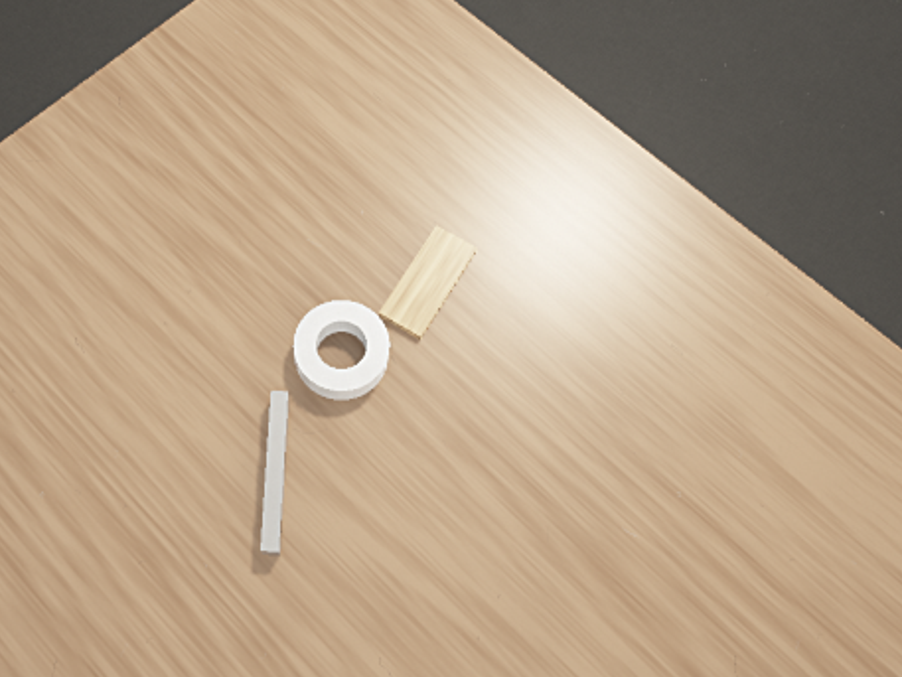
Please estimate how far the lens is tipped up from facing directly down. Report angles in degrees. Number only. 22
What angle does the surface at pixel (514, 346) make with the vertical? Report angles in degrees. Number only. 90
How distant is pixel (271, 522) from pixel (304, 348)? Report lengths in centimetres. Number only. 11
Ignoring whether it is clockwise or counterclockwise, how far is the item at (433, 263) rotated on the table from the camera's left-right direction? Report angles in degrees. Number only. 60
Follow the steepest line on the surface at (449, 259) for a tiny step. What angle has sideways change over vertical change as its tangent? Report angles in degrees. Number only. 90
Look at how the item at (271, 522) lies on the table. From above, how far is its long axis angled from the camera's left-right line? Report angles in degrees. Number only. 89
